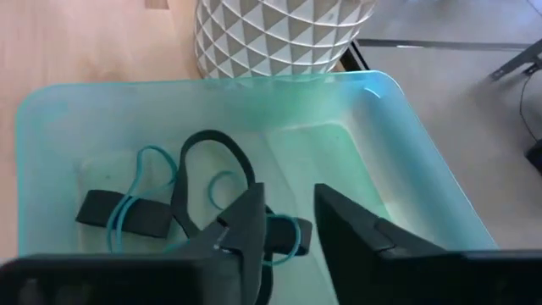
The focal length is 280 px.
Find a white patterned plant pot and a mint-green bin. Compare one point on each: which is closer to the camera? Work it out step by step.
White patterned plant pot: pixel (264, 37), depth ≈ 17.9 cm
Mint-green bin: pixel (326, 128), depth ≈ 27.5 cm
Depths: 17.9 < 27.5
Closer to the camera: white patterned plant pot
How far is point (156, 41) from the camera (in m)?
0.257
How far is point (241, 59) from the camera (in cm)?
20.0
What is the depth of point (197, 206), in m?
0.198
